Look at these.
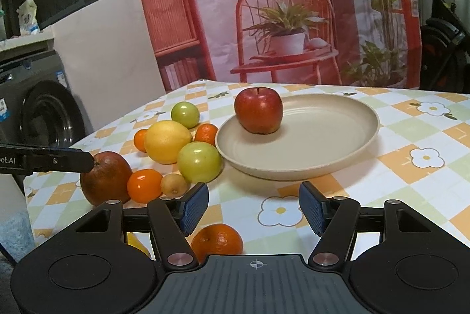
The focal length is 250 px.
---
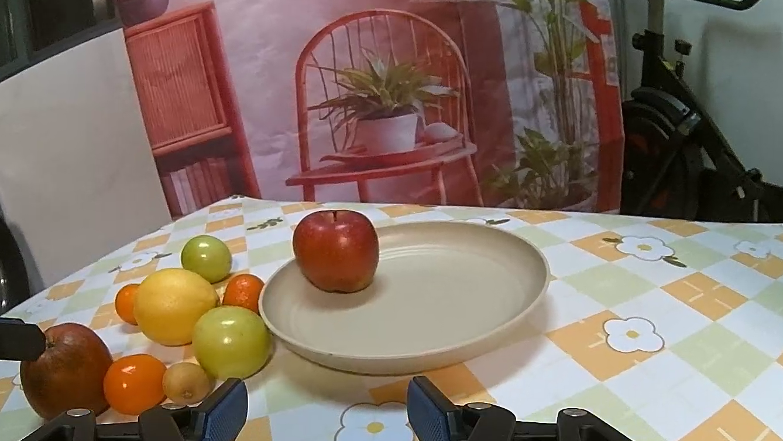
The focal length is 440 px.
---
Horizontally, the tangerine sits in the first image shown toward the left.
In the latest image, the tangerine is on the left.
